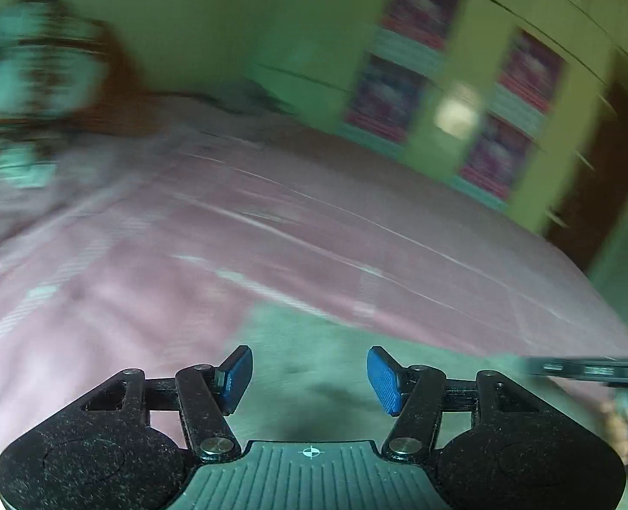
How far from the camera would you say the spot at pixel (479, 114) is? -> 1.66 m
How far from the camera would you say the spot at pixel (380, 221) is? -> 0.63 m
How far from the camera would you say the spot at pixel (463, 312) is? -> 0.46 m
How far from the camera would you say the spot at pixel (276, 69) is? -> 1.74 m
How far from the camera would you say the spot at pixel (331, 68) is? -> 1.70 m
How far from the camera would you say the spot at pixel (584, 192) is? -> 2.10 m
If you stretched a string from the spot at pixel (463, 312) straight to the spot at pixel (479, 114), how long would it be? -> 1.70 m
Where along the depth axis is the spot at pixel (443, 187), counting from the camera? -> 1.30 m
